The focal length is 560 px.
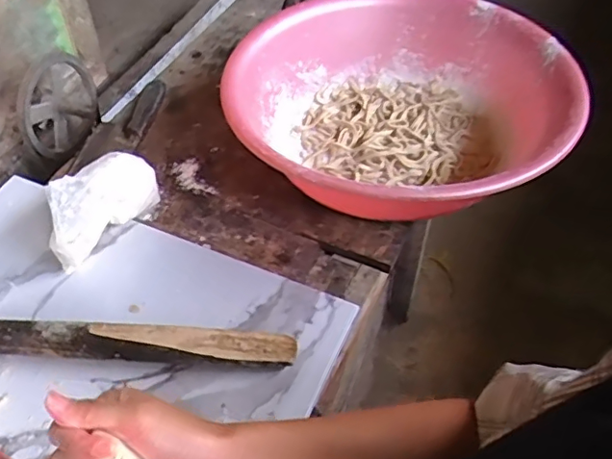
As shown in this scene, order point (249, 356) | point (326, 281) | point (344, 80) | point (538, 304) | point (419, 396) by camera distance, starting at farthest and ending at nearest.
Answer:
point (538, 304), point (419, 396), point (344, 80), point (326, 281), point (249, 356)

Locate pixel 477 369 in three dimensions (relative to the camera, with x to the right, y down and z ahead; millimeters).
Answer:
(482, 395, 1610)

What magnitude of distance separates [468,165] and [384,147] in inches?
4.29

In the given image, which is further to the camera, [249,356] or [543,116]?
[543,116]

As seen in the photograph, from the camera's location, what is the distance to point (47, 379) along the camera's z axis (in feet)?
1.792

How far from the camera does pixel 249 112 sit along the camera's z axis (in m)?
0.710

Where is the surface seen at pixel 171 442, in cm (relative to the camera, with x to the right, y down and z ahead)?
(-7.8, 12.3, 32.0)

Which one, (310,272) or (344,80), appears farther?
(344,80)

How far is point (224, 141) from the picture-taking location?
2.560 ft

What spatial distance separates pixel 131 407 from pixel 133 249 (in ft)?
1.179

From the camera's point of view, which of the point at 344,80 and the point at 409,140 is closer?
the point at 409,140

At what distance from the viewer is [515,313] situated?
1795mm

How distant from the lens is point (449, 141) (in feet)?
2.509

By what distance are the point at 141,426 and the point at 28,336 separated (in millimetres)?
284

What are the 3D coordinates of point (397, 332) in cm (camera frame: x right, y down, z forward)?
(25.0, 28.1, 155.1)

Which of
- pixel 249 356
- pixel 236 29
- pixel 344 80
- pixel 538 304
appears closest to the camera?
pixel 249 356

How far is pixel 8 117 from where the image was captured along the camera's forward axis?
1.056 m

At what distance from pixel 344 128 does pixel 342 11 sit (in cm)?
18.3

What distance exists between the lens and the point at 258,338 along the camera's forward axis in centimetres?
54.9

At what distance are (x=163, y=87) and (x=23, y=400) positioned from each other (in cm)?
50.7

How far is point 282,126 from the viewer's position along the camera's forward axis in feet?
2.541

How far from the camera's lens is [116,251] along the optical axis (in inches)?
25.81

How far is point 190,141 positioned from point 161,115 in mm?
65
